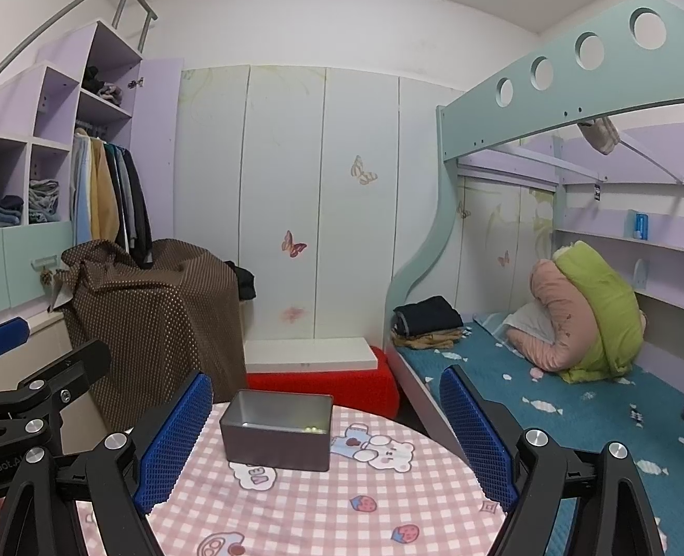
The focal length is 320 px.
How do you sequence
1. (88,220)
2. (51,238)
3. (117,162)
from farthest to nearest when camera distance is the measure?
(117,162) > (88,220) > (51,238)

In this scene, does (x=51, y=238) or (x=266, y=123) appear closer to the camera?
(x=51, y=238)

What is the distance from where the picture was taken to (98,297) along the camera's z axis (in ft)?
2.599

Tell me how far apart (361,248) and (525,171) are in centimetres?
114.3

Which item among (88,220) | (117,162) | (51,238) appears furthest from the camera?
(117,162)

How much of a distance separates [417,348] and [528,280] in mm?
977

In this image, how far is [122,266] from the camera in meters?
1.061

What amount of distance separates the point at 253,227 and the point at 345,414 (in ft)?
4.122

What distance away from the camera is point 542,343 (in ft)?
4.146

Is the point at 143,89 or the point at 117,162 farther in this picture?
the point at 143,89

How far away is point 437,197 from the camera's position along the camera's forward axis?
1.676 metres

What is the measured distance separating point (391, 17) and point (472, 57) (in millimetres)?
563

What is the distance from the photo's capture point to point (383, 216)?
1.656 meters

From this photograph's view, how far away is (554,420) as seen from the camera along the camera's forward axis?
33.30 inches

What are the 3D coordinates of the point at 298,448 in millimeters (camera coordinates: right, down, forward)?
(-52, 215, 364)

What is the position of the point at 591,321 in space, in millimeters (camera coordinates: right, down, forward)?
(1067, 170, 1056)

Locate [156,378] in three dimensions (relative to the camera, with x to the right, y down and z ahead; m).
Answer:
(-0.565, 0.305, 0.836)

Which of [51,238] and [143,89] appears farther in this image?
[143,89]

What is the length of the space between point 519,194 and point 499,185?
0.534ft

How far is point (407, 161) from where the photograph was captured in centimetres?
162.1

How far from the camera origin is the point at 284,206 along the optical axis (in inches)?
62.13

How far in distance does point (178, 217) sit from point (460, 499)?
1.661 meters

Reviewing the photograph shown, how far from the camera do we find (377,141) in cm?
158.1
